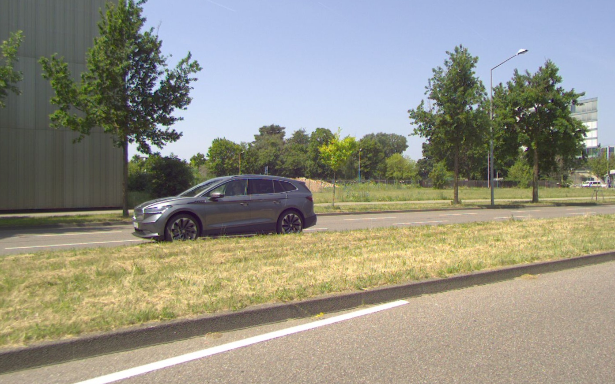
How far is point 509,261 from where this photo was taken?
683 cm

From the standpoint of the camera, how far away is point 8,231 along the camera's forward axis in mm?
12919

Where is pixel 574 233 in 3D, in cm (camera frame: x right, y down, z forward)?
(593, 88, 982)

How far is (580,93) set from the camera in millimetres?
33518

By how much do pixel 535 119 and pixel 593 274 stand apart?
108 ft

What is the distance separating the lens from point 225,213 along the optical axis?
1018cm

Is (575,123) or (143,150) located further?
(575,123)

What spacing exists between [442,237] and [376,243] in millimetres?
1778

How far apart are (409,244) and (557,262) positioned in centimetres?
241

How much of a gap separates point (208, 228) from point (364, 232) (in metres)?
3.52

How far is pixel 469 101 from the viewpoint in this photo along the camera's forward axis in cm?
2681

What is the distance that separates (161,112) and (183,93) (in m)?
1.34

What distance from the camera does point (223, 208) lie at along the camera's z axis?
10176mm

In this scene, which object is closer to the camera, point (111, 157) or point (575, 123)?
point (111, 157)

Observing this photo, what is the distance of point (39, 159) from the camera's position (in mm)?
22179

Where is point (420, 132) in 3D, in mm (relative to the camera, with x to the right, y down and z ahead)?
(7685, -3871, 29597)

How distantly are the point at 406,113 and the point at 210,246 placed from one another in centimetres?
2326

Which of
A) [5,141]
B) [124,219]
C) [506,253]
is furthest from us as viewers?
[5,141]

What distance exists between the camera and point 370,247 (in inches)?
315

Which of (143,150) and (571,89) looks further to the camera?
(571,89)

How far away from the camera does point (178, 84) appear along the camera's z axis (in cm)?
1880

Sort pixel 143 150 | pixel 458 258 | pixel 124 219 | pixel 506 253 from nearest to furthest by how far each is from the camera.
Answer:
pixel 458 258 → pixel 506 253 → pixel 124 219 → pixel 143 150

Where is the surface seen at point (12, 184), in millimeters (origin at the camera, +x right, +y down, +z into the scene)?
(-14861, -337, 21584)
